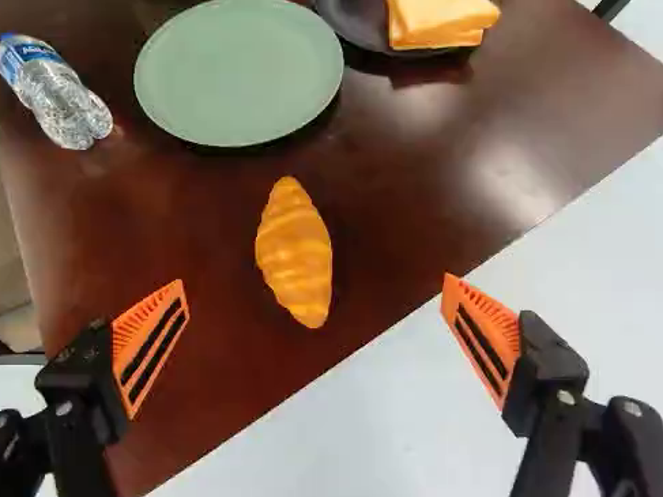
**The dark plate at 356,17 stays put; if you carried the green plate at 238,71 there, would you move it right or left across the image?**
right

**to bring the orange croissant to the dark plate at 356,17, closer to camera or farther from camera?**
farther

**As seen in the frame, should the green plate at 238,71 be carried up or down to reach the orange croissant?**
down

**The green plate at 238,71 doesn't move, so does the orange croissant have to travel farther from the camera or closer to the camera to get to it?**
farther

